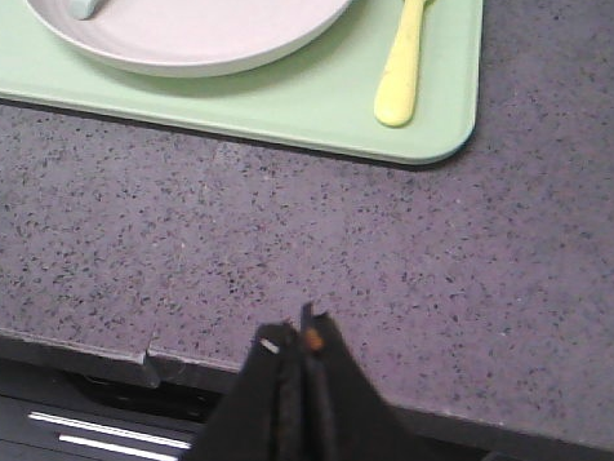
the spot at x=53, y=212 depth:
33 centimetres.
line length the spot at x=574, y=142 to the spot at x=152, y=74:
24 centimetres.
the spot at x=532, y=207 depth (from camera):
33 centimetres.
